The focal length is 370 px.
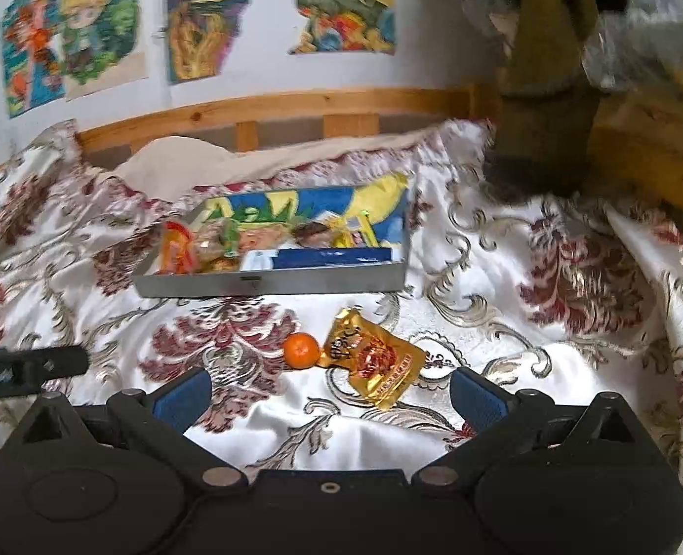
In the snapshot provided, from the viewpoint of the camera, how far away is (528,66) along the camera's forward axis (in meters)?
0.335

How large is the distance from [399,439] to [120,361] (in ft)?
0.889

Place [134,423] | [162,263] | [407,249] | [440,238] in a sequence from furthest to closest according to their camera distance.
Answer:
[440,238] > [162,263] > [407,249] > [134,423]

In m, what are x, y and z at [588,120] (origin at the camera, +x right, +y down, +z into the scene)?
(0.302, -0.191, 0.347)

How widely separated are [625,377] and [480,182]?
355 mm

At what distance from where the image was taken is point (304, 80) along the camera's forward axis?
711 millimetres

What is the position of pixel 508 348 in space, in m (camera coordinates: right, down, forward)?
(0.147, 0.062, 0.299)

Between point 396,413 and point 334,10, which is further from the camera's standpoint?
point 334,10

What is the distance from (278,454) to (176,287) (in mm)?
262

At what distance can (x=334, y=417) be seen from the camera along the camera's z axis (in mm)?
249

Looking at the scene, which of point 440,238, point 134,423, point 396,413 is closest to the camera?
point 134,423

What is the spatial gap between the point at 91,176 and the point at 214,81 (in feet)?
1.085

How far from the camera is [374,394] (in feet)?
0.926

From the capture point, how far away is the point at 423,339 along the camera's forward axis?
0.323m

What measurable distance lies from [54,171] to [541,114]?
798 mm

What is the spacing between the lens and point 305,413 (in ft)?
0.881

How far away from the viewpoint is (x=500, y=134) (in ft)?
1.278

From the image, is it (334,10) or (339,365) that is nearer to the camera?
(339,365)

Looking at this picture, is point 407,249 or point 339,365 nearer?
point 339,365

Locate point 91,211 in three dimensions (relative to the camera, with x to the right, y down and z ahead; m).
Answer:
(-0.434, -0.118, 0.532)

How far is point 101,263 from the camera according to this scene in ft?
1.435

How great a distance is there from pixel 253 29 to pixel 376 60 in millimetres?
274

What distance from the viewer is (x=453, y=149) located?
1.853 feet
